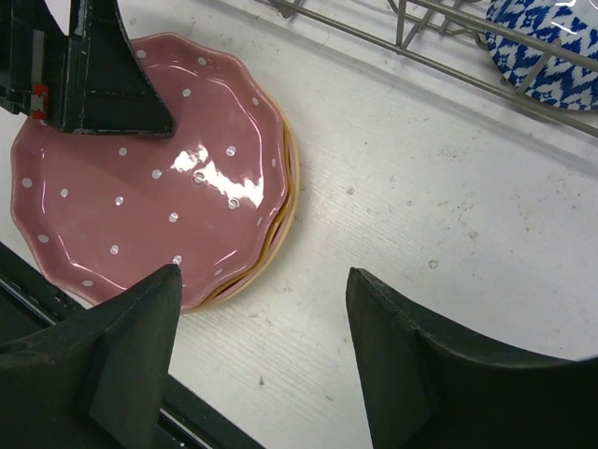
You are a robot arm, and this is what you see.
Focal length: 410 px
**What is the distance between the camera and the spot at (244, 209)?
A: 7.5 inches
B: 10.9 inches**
B

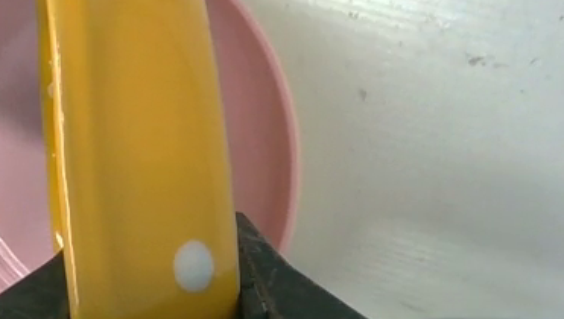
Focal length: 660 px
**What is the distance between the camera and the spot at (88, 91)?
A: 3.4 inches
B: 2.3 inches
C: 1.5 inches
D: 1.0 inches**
A

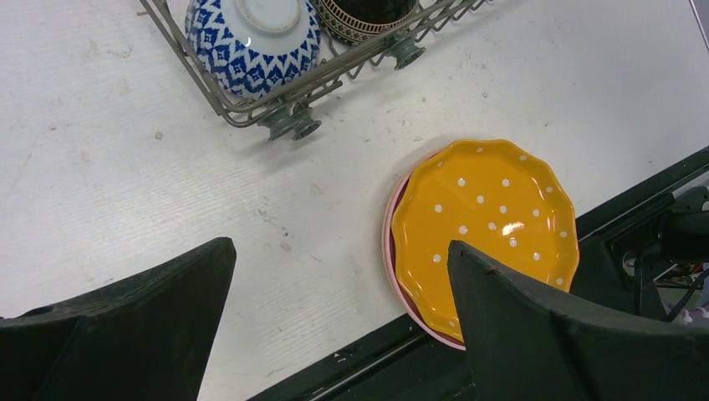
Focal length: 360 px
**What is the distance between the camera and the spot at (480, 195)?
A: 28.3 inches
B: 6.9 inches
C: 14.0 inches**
C

